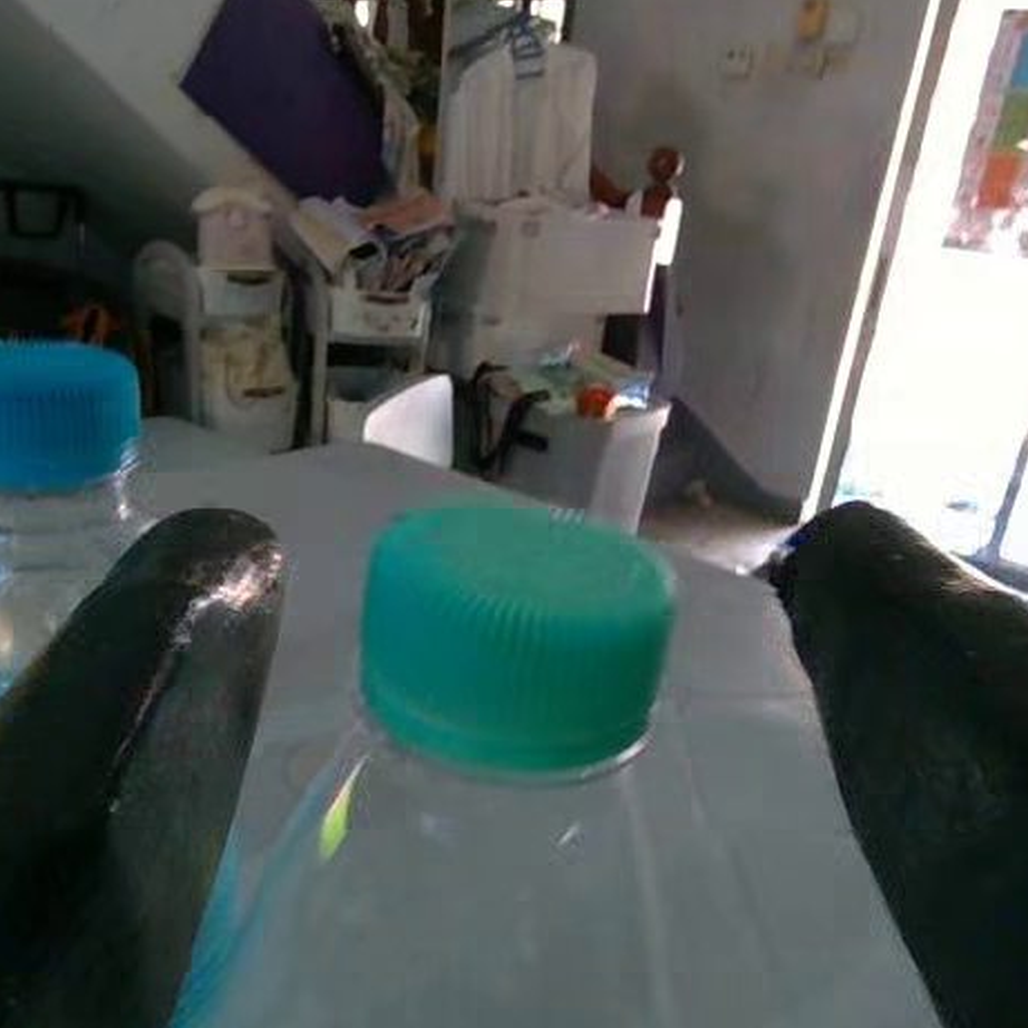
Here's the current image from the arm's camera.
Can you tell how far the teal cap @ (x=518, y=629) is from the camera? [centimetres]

about 7.9 centimetres

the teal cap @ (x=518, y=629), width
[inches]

about 1.2 inches

